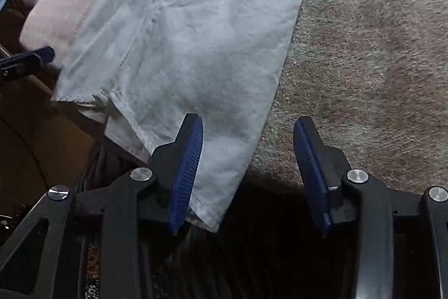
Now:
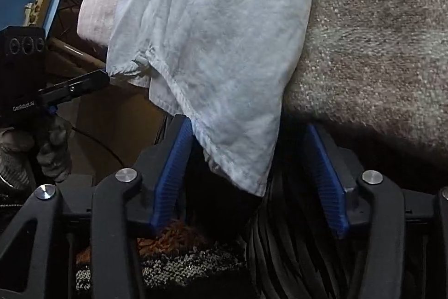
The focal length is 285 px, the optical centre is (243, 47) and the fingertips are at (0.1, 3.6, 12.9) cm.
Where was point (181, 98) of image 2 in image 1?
[149, 145]
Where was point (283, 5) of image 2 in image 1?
[256, 92]
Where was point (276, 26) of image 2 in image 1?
[250, 108]
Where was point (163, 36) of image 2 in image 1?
[131, 84]
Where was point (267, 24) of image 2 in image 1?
[243, 105]
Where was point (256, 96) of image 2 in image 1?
[228, 156]
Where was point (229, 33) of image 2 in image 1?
[208, 105]
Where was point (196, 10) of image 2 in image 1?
[177, 76]
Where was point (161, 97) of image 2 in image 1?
[122, 137]
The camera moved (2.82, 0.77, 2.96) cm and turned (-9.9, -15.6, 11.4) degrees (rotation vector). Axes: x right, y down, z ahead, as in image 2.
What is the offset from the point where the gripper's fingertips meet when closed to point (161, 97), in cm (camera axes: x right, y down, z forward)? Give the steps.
Match in image 1: (122, 137)
Lens distortion: too large to triangulate
Depth ~ 16.8 cm
Right of the camera ~ -5.0 cm
Down from the camera ~ 3.1 cm
Offset = (right, down, depth) - fingertips = (-5.0, 3.1, 16.8) - (0.1, 3.6, 12.9) = (-5.1, -0.5, 3.9) cm
Is that point where the fingertips would close? no
